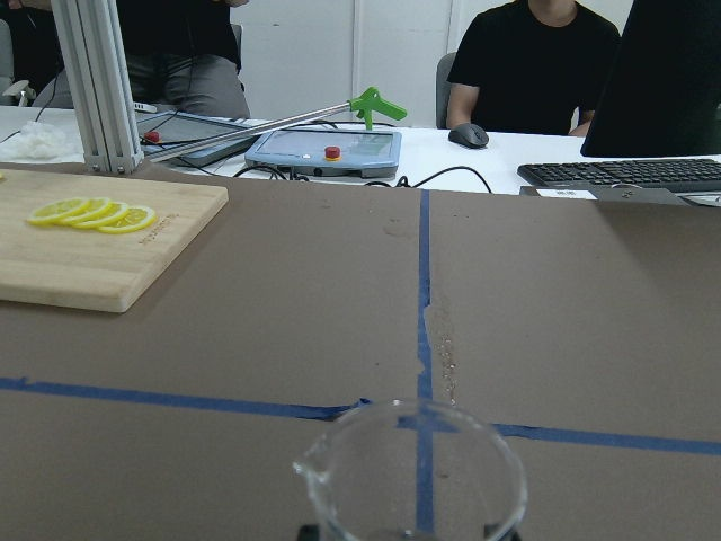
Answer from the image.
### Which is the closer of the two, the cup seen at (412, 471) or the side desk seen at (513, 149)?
Closer: the cup

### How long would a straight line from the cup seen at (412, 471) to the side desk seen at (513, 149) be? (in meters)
Looks like 1.022 m.

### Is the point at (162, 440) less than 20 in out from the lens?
Yep.

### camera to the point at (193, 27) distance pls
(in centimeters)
The camera is 154.0 cm from the point at (193, 27).

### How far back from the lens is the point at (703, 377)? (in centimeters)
Close to 37.3 cm.

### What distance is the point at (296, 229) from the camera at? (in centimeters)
Roughly 55.8 cm from the viewpoint.

